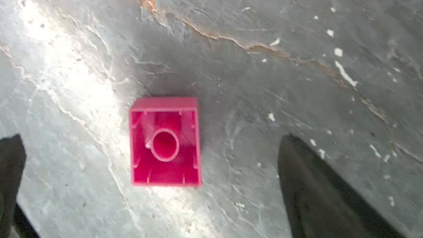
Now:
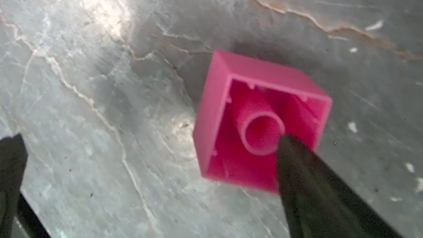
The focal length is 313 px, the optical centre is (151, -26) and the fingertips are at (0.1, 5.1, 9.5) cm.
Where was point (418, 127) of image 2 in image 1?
[313, 111]
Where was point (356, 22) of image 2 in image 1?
[263, 41]
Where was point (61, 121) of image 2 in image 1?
[59, 142]
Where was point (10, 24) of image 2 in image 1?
[19, 67]
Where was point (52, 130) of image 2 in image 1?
[51, 151]
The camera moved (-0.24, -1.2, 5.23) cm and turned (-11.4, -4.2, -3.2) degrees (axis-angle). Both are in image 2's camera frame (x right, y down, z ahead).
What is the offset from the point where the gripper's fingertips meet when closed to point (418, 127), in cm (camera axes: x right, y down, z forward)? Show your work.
Same point in image 1: (313, 111)
Lens distortion: small
Without the rotation = (313, 111) rotated by (11.4, 4.2, 3.2) degrees = (325, 55)
Parallax in x = 325 - 418 = -93 px
Pixels from centre = 325 - 151 = 174 px
Depth = (focal length · move right - pixels from centre · move ahead) / parallax = (313 · (-0.24) - 174 · 5.23) / (-93) = (-75.12 - 910.02) / (-93) = -985.14 / (-93) = 10.6 cm
Right of the camera ≈ 9.1 cm
Down from the camera ≈ 4.8 cm
From the fingertips = (right, down, depth) - fingertips = (9.1, 4.8, 10.6) - (0.1, 5.1, 9.5) = (9.0, -0.3, 1.1) cm
Between the fingers? no
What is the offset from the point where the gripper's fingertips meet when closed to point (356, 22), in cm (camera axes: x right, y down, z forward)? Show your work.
Same point in image 1: (263, 41)
Lens distortion: small
Without the rotation = (263, 41) rotated by (11.4, 4.2, 3.2) degrees = (284, -15)
Parallax in x = 284 - 356 = -72 px
Pixels from centre = 284 - 151 = 133 px
Depth = (focal length · move right - pixels from centre · move ahead) / parallax = (313 · (-0.24) - 133 · 5.23) / (-72) = (-75.12 - 695.59) / (-72) = -770.71 / (-72) = 10.7 cm
Right of the camera = (x - centre x) · depth / focal length = (356 - 151) · 10.7 / 313 = 7.0 cm
Down from the camera = (y - centre y) · depth / focal length = (22 - (-26)) · 10.7 / 313 = 1.6 cm
From the fingertips = (right, down, depth) - fingertips = (7.0, 1.6, 10.7) - (0.1, 5.1, 9.5) = (6.9, -3.5, 1.2) cm
Between the fingers? no
